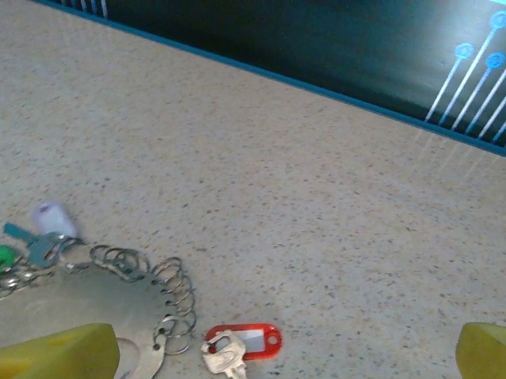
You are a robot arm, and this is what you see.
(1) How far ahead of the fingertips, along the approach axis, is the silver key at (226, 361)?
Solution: 7.7 cm
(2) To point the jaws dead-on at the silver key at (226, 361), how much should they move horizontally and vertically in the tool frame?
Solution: 3.5 cm left and 9.8 cm down
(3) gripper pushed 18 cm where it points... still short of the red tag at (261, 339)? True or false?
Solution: False
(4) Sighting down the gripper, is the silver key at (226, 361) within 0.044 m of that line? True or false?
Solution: False
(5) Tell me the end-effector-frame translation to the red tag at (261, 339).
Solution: 1.5 cm left, 9.7 cm down and 9.3 cm forward
